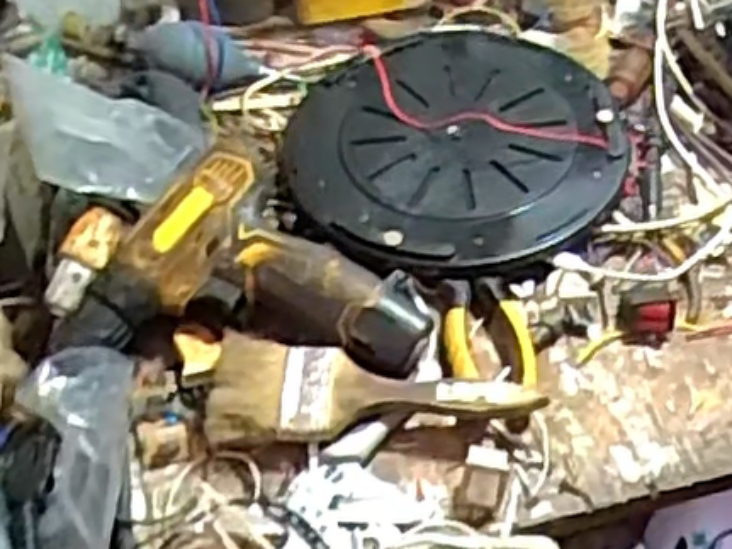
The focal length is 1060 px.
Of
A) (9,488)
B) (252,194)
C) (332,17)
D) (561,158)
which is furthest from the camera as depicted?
(332,17)

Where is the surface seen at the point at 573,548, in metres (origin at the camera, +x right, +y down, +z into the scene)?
(0.123, 0.162, 0.626)

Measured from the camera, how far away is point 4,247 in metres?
0.708

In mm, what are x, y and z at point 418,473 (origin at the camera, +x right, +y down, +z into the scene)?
(31, 117, 624)

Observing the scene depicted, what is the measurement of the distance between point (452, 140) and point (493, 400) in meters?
0.239

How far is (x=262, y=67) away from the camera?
909mm

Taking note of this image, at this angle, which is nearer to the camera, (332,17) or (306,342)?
(306,342)

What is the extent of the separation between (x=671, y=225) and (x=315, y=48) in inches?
14.32

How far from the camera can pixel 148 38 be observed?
848 millimetres

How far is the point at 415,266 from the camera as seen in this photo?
71.5 centimetres

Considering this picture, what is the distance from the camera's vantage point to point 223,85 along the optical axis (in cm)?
87.9

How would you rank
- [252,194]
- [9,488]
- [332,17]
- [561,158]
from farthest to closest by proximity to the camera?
[332,17]
[561,158]
[252,194]
[9,488]

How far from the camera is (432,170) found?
76.3cm

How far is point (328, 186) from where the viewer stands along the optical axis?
0.764 m

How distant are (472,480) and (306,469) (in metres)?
0.096

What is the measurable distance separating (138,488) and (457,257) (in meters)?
0.255

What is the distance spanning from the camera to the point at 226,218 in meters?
0.674

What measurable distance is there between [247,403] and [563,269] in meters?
0.241

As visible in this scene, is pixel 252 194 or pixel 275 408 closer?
pixel 275 408

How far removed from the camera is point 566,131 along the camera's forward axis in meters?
0.777

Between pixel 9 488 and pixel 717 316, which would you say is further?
pixel 717 316

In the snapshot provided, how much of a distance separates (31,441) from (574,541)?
12.86 inches

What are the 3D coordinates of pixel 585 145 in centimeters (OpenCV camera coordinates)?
(16.0, -9.4, 77.0)
